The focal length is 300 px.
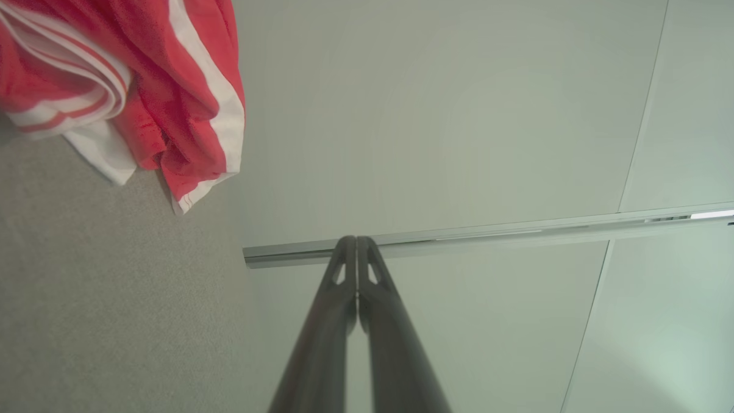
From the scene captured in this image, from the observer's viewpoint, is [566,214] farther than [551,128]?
Yes

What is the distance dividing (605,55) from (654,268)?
2.172ft

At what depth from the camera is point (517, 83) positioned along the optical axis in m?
0.68

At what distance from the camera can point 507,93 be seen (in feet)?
2.23

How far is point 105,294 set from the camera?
16.4cm

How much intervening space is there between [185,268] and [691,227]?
125.3cm

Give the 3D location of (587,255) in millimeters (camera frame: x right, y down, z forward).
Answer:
(638, 141, 851)

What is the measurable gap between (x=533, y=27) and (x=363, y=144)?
434mm

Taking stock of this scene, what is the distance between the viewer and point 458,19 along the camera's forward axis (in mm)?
624

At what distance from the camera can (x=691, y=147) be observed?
30.09 inches

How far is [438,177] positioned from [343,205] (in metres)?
0.24

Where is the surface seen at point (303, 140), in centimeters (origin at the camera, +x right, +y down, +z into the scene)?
(-13.9, -14.5, 67.2)

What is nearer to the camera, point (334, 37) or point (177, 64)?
point (177, 64)

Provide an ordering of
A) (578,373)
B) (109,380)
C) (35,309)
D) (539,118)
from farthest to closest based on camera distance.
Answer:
(578,373)
(539,118)
(109,380)
(35,309)

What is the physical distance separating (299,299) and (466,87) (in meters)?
0.67

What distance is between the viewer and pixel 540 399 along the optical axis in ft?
3.32

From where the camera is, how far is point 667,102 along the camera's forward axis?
0.72 meters

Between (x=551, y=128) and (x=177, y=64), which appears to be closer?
(x=177, y=64)

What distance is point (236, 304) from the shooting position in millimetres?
346

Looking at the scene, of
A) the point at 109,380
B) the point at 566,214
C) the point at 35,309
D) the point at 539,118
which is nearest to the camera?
the point at 35,309

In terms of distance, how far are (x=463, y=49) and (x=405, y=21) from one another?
0.13m

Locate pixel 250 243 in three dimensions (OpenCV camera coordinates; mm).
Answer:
(-290, 94, 739)

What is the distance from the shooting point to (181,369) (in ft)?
0.72
